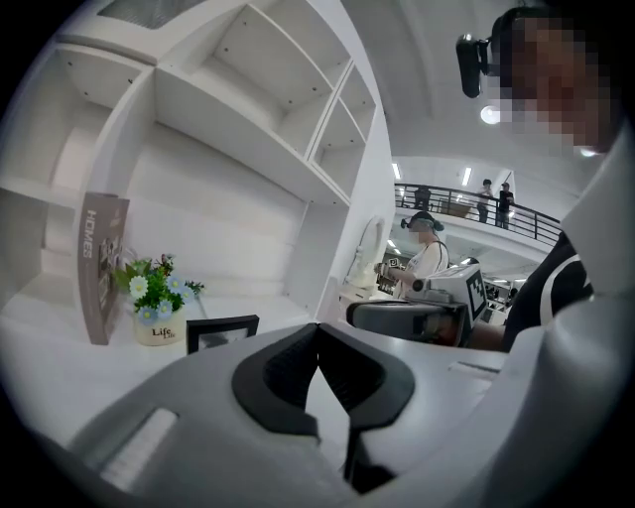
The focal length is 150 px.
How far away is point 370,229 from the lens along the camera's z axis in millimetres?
1515

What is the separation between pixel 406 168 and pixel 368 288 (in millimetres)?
4835

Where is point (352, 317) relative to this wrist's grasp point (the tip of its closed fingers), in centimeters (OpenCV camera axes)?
(2.5, 0.8, 2.4)

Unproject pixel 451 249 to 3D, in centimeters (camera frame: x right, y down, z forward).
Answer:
(377.1, -9.5, 339.6)

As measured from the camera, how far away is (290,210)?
0.70 meters

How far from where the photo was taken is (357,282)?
1417 mm

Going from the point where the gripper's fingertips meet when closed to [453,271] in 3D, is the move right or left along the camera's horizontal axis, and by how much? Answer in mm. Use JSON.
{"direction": "right", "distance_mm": 183}

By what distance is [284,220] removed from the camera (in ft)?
2.25

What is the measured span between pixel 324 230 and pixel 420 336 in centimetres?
58.6

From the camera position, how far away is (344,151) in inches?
26.07

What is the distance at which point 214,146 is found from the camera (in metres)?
0.36

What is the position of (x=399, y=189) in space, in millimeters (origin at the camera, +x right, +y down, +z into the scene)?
(2724, -2150, 4445)

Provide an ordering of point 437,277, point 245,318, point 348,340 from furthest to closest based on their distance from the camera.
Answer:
point 245,318
point 437,277
point 348,340

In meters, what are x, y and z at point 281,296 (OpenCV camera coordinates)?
(-0.188, 0.222, 0.736)

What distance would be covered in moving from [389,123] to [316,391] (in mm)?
5678

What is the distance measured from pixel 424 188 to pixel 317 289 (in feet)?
17.25

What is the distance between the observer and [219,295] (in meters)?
0.51

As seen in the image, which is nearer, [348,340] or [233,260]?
[348,340]

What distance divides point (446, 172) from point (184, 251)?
590.5 centimetres

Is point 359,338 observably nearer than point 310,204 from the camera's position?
Yes

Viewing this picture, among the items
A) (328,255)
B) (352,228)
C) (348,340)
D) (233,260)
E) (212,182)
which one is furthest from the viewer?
(352,228)

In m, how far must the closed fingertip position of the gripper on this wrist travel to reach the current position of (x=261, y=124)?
0.38

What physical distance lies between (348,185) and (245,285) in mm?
625

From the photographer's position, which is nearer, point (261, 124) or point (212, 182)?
point (261, 124)

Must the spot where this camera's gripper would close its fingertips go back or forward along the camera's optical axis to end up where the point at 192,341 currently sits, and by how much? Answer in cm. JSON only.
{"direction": "forward", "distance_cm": 4.2}

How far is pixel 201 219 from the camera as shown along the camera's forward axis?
422mm

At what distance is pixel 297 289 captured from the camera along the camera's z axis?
2.329 feet
